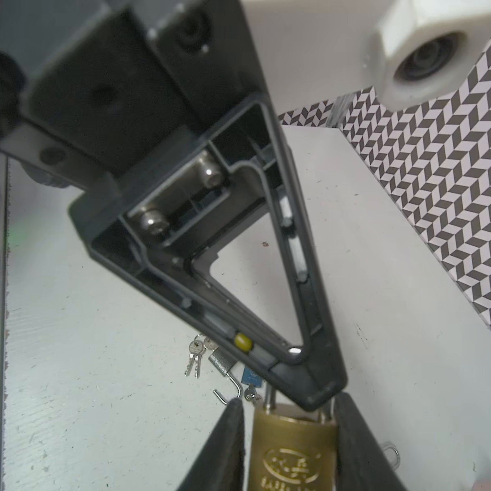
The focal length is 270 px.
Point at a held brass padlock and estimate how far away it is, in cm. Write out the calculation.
Position in the image: (293, 461)
Opposite edges: (252, 437), (337, 445)
Apparent size = √((337 - 252)² + (445 - 437)²) = 85 px
True size ≈ 2.3 cm
Distance = focal length · true size / apparent size = 270 · 2.3 / 85 = 7.3 cm
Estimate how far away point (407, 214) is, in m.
0.657
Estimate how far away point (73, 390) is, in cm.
27.1
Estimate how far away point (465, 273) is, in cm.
56.7
